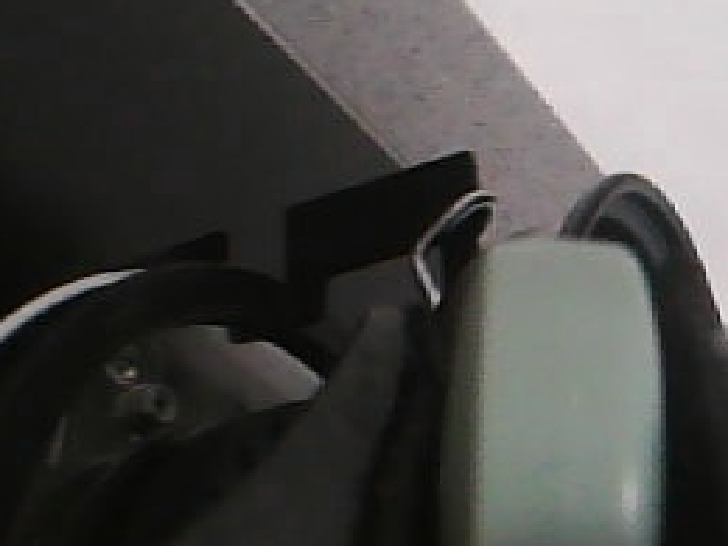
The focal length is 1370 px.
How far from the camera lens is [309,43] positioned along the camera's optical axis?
407 mm

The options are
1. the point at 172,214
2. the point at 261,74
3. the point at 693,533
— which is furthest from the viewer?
the point at 261,74

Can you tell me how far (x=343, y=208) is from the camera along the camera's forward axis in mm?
331

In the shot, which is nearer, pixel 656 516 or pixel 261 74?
pixel 656 516

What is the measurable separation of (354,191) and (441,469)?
0.228 meters

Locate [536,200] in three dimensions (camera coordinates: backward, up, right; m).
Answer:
(-0.512, 0.027, 0.064)

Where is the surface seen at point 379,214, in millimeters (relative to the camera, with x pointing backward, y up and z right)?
(-321, 14, 3)

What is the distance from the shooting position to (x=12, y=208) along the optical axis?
0.954ft

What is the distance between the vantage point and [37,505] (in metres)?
0.253

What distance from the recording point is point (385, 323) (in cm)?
12.3

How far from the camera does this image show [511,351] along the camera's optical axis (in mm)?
104

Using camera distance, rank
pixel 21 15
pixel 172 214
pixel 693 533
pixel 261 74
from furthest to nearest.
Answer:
pixel 261 74, pixel 172 214, pixel 21 15, pixel 693 533

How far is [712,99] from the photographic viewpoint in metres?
0.515

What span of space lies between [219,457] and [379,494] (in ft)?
0.564

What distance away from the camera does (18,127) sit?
0.979 feet

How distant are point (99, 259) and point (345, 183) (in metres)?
0.107

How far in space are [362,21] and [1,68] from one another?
0.527 feet

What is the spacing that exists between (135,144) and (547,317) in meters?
0.234

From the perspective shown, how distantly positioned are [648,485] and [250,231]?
0.264 metres

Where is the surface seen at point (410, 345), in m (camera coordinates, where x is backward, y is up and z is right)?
(-0.119, -0.006, 0.004)

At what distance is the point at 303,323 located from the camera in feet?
1.069

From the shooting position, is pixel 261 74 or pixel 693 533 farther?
pixel 261 74

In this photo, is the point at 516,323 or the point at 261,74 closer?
the point at 516,323
